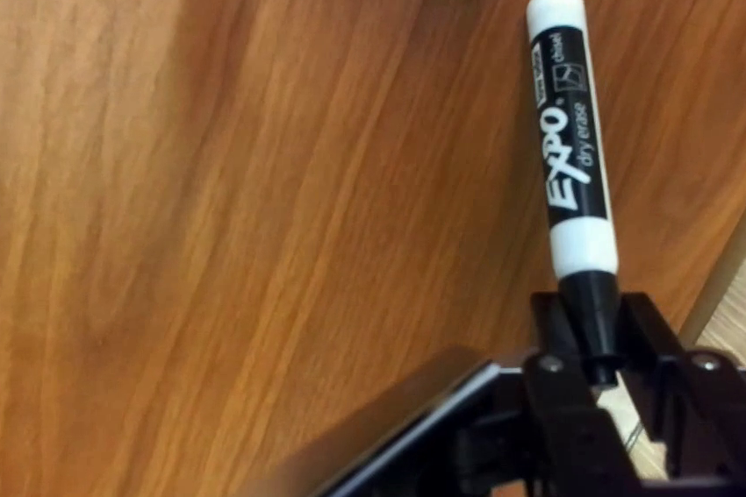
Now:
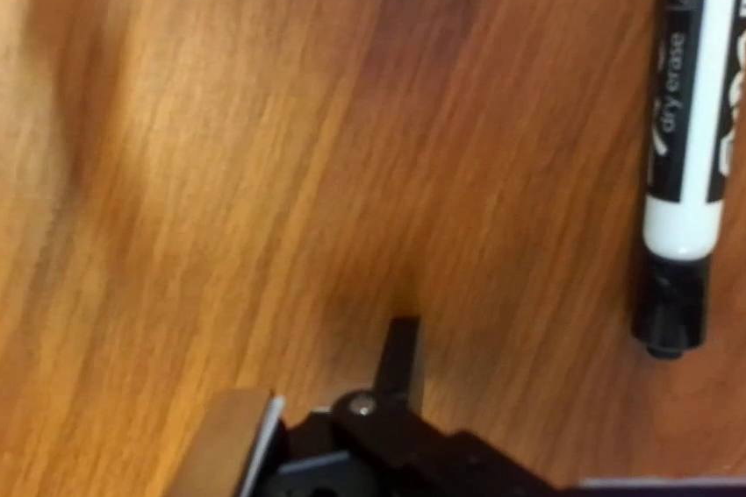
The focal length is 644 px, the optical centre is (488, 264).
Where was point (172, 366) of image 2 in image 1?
[272, 250]
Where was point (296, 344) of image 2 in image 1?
[357, 234]
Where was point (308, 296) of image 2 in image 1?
[367, 200]
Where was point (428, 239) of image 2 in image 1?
[450, 159]
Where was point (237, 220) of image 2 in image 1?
[321, 144]
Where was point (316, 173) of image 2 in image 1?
[375, 112]
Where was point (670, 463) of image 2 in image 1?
hidden
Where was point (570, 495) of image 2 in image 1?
on the gripper
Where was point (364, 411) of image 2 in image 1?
on the gripper
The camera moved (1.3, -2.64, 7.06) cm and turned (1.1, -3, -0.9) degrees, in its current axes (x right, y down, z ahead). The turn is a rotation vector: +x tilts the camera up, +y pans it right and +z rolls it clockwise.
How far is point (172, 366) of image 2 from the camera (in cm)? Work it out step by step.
In image 1: (272, 250)
Lens distortion: small
Without the rotation = (272, 250) rotated by (-1.1, 3, 0.9) degrees = (309, 259)
Disparity in x = 309 - 172 = 137 px
Pixels from centre = 309 - 488 = -179 px
Depth = (focal length * move right - pixels from centre * move ahead) / disparity = (644 * 1.3 - (-179) * 7.06) / 137 = (837.2 - (-1263.74)) / 137 = 2100.94 / 137 = 15.3 cm
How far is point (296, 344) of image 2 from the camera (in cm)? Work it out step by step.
In image 1: (357, 234)
Lens distortion: small
Without the rotation = (357, 234) rotated by (-1.1, 3, 0.9) degrees = (392, 245)
Disparity in y = 245 - 344 = -99 px
Pixels from centre = 245 - 264 = -19 px
Depth = (focal length * move down - pixels from centre * move ahead) / disparity = (644 * (-2.64) - (-19) * 7.06) / (-99) = (-1700.16 - (-134.14)) / (-99) = -1566.02 / (-99) = 15.8 cm
